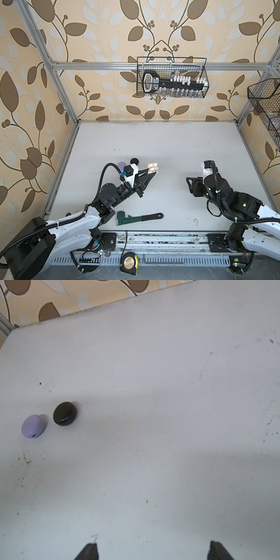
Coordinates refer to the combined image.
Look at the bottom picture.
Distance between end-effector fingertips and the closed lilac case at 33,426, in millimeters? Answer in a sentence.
Measured at the fingertips, my distance to the closed lilac case at 33,426 is 405 mm.

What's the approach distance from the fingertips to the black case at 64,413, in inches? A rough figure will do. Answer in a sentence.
The axial distance from the jaws to the black case at 64,413 is 12 in.

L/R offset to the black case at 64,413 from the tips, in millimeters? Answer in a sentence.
Taken left-right from the claw, the black case at 64,413 is located 171 mm left.

